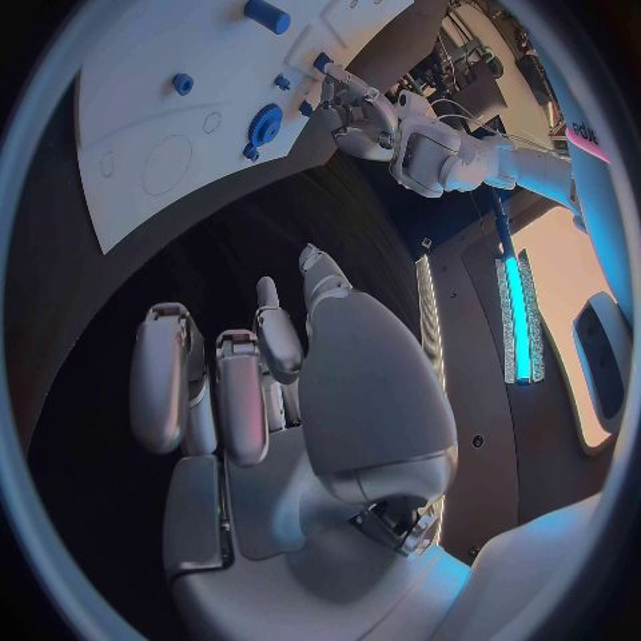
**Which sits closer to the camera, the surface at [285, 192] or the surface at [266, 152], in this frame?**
the surface at [266, 152]

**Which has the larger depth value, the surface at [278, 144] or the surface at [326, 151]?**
the surface at [326, 151]

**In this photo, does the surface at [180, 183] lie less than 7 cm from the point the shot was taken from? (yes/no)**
no

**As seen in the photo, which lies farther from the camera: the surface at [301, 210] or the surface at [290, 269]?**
the surface at [301, 210]

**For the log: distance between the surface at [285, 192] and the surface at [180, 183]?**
about 60.6 cm

